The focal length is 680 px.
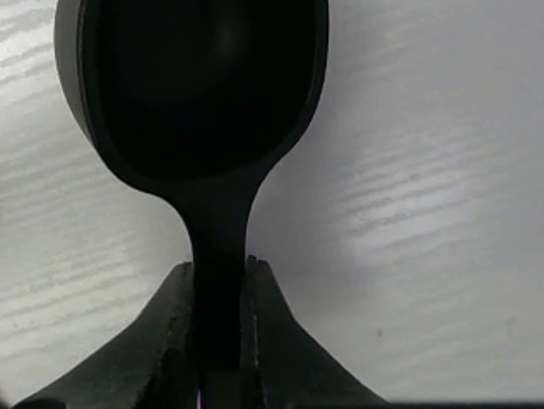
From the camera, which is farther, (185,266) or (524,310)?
(524,310)

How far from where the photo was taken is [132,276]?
0.505 feet

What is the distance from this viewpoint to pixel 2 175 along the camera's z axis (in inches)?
5.68

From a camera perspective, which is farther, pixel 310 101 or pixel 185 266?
pixel 185 266

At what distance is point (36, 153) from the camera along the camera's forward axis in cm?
14.3

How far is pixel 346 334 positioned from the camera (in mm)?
161

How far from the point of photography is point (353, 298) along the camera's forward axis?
0.157 metres

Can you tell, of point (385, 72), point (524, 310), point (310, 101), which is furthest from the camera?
point (524, 310)

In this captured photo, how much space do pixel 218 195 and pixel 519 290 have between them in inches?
3.13

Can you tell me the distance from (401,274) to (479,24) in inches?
2.24

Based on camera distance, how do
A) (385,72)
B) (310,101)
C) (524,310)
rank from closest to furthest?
1. (310,101)
2. (385,72)
3. (524,310)

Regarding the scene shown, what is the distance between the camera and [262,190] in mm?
147

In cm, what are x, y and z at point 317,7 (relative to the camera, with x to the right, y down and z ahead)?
(0.8, -3.3, 11.2)

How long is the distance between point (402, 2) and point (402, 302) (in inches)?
2.65

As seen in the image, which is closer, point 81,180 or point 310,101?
point 310,101

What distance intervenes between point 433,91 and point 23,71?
8.4 cm

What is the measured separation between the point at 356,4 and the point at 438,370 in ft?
0.292

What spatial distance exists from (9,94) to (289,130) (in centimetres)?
6.2

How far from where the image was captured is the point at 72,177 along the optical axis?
0.475 ft

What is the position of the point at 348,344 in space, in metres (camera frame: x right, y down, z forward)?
(0.018, 0.033, 0.162)

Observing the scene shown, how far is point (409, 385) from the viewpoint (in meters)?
0.167

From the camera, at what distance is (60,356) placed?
162mm

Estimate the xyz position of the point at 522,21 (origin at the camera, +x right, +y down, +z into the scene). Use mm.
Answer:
(50, -36, 135)
